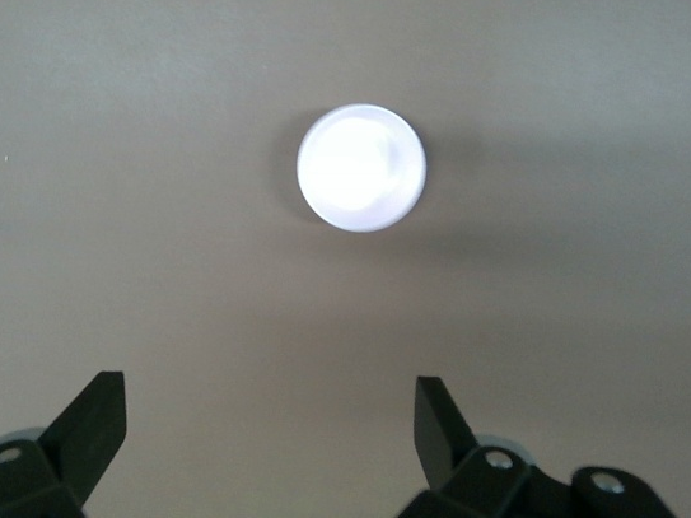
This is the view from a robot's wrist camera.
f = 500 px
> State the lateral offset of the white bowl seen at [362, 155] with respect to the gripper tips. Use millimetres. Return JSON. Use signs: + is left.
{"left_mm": -70}
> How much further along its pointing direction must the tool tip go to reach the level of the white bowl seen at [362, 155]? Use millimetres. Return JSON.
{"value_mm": 337}
